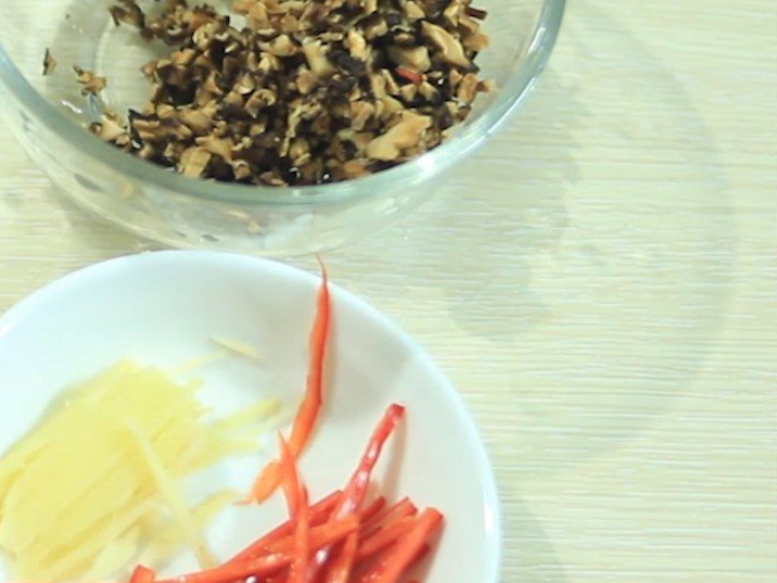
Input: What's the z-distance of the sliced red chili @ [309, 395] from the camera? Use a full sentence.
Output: The depth at the sliced red chili @ [309, 395] is 15.5 inches.
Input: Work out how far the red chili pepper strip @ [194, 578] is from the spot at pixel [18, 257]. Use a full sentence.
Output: Measured point to point, the red chili pepper strip @ [194, 578] and the spot at pixel [18, 257] are 3.5 inches apart.
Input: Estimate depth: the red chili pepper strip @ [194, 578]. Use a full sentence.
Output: The image puts the red chili pepper strip @ [194, 578] at a depth of 14.4 inches.
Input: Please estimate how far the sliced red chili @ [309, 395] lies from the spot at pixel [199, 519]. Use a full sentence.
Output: The actual distance between the sliced red chili @ [309, 395] and the spot at pixel [199, 519] is close to 1.4 inches.
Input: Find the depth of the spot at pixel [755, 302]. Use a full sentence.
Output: The depth at the spot at pixel [755, 302] is 17.0 inches.
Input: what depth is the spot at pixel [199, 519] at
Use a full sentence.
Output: The estimated depth of the spot at pixel [199, 519] from the camera is 15.2 inches.
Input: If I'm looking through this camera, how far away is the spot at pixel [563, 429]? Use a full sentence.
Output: The spot at pixel [563, 429] sits 16.1 inches from the camera.
